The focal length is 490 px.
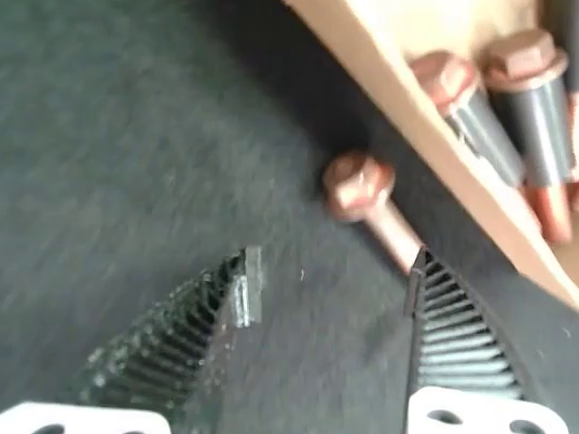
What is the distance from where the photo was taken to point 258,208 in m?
0.138

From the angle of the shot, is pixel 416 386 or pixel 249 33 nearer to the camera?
pixel 416 386

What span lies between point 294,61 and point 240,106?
0.063ft

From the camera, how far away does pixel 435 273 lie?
11.3 centimetres

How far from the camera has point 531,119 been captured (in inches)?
5.80

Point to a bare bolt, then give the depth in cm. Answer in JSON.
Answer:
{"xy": [358, 182], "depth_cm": 13.6}

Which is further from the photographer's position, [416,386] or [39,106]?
[39,106]

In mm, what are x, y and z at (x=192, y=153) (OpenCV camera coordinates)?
(-26, -17, 131)

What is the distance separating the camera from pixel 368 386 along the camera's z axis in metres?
0.163

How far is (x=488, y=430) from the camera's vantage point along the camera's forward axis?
7.4 centimetres

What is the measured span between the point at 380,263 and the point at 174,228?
65 mm

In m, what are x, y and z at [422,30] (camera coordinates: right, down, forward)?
(0.039, -0.055, 0.140)

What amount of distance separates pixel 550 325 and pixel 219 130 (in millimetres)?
140

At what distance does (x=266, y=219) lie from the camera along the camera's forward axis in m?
0.139

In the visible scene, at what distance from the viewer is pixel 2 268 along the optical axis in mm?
126

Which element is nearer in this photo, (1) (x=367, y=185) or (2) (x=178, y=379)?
(2) (x=178, y=379)

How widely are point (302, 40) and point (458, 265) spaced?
90mm

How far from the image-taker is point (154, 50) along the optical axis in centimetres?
12.3
